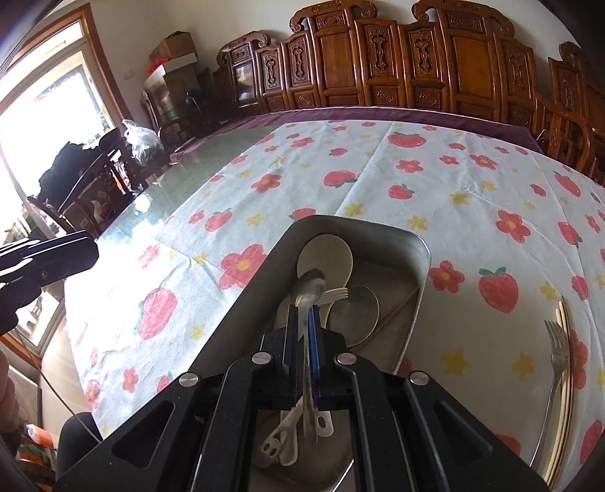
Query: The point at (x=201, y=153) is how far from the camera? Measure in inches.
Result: 27.1 in
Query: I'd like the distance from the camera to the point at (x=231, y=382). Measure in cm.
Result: 6.5 cm
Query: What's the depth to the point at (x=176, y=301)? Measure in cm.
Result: 25.7 cm
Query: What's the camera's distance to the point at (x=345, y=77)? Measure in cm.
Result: 94.7 cm
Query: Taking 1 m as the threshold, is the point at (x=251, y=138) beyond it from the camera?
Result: no
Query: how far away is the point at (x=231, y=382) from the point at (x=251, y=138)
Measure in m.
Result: 0.681 m
